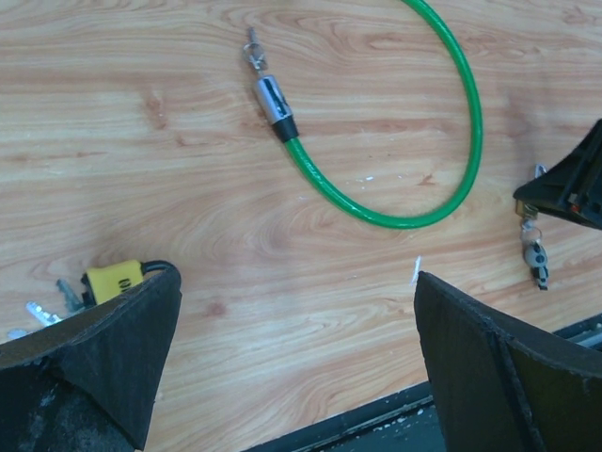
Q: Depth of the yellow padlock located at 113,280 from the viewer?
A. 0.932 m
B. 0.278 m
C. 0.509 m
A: B.
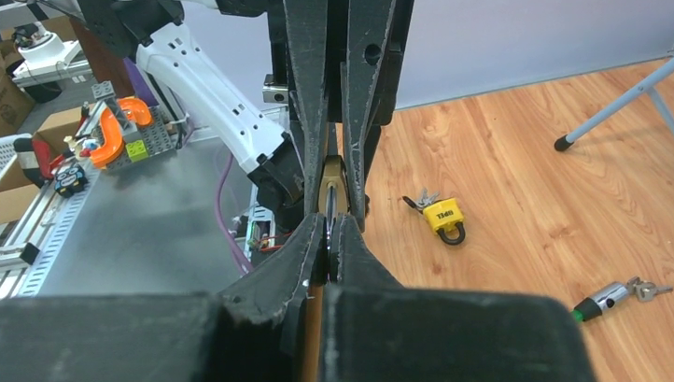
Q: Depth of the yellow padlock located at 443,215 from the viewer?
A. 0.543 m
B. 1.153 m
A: A.
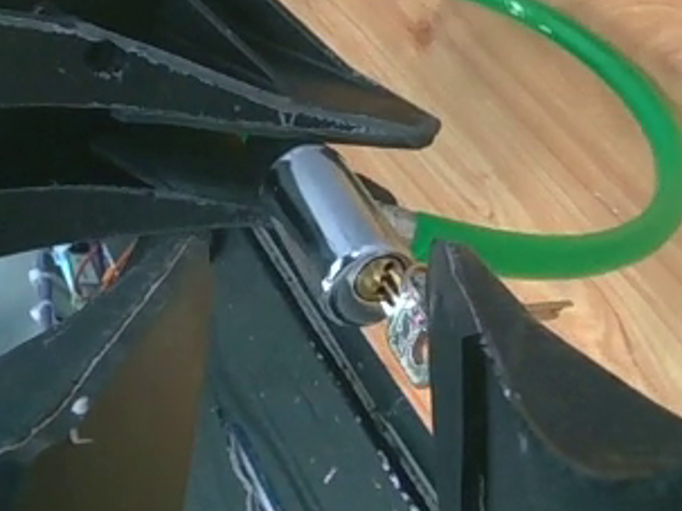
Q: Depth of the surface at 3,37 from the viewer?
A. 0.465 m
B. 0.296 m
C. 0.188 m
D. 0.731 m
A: C.
